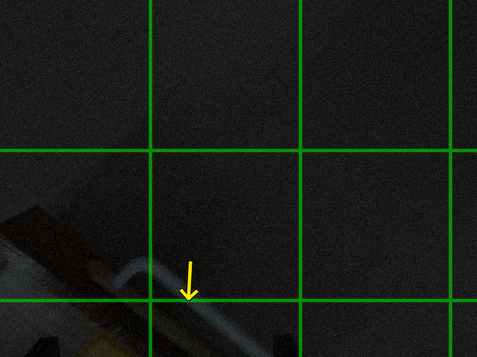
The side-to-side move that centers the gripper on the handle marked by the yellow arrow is 0.4 in to the right.
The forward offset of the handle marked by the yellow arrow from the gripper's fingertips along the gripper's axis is 3.8 in.
